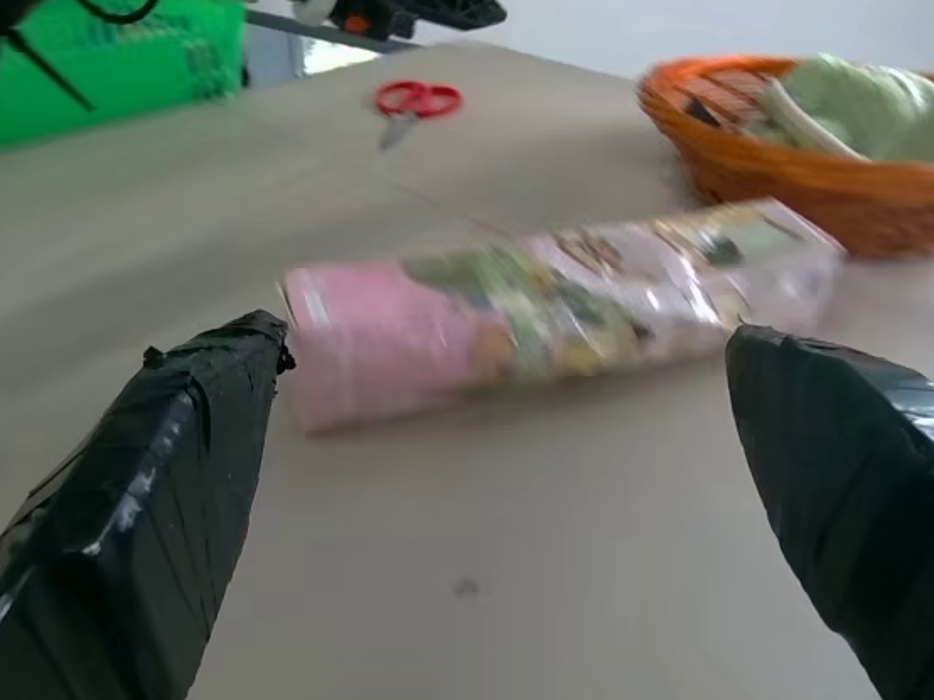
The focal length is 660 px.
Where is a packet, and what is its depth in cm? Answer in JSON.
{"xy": [558, 304], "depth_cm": 26.4}
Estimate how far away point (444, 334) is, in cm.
25.4
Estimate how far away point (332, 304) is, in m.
0.253
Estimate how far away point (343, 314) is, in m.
0.250
